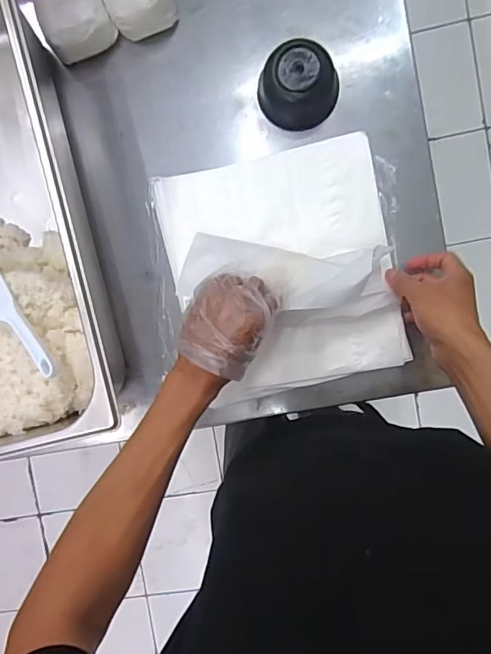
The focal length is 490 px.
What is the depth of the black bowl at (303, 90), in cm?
55.5
